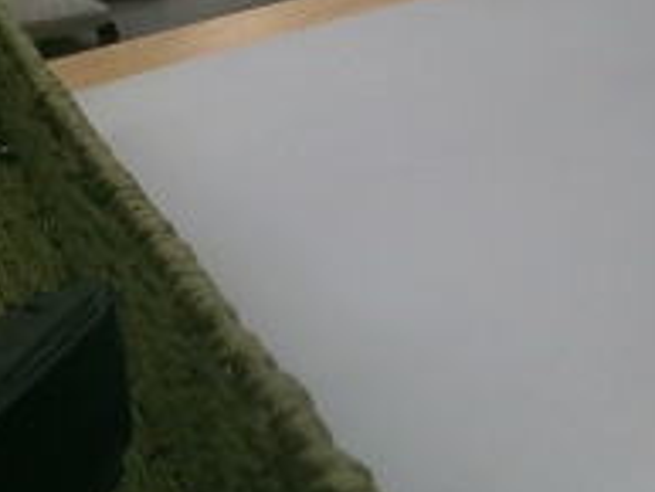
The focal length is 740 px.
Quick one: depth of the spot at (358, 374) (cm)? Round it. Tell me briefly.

About 26 cm from the camera.

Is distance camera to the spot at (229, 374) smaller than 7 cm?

no

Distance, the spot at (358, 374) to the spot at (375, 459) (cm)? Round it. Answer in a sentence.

It comes to 4 cm.

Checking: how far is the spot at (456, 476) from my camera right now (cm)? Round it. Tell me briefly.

23 cm.

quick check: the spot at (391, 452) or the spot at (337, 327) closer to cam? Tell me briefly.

The spot at (391, 452), it seems.

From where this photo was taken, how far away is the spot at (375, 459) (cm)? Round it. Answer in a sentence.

I'd estimate 24 cm.

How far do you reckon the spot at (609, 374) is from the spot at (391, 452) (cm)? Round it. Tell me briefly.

Looks like 8 cm.

